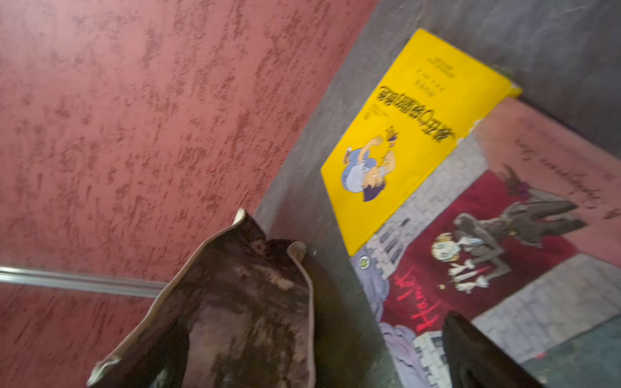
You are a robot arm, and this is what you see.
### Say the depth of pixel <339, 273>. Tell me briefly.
The distance between the lens and pixel <339, 273> is 0.353 metres.

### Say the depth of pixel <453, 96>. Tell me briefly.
The distance between the lens and pixel <453, 96> is 0.223 metres.

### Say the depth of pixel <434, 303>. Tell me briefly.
The distance between the lens and pixel <434, 303> is 0.203 metres.

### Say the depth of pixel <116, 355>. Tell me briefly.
The distance between the lens and pixel <116, 355> is 0.178 metres.

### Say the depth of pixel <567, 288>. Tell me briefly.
The distance between the lens and pixel <567, 288> is 0.144 metres.

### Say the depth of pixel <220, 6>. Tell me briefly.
The distance between the lens and pixel <220, 6> is 0.430 metres.

